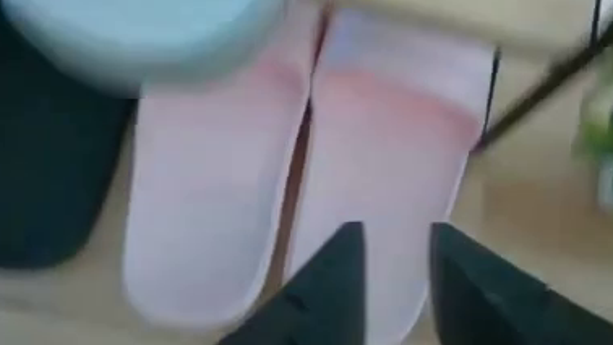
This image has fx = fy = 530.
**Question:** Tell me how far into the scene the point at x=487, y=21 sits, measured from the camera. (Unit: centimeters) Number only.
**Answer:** 18.3

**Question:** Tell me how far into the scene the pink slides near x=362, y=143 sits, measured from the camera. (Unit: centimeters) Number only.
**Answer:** 29.2

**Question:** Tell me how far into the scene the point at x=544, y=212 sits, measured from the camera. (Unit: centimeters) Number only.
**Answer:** 31.4

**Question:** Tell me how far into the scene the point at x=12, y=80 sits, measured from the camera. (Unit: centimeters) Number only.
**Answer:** 30.3

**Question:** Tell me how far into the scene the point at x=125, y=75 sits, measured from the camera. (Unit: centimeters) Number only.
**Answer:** 15.3

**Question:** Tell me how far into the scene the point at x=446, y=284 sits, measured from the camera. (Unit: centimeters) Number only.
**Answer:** 8.8

